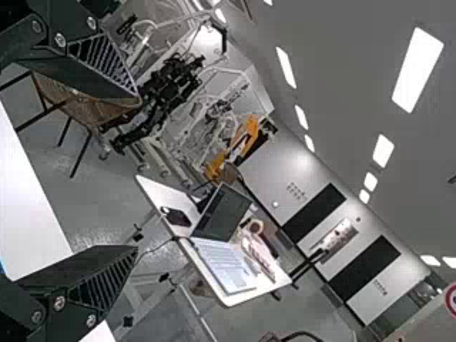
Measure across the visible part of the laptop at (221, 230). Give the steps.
True size ≈ 35.6 cm
Endpoints: (219, 186), (225, 289)
Size in the image = √((225 - 219)² + (289 - 186)²) = 103 px
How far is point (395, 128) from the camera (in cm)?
419.0
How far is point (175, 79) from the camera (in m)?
3.201
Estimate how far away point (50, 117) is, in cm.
266.4
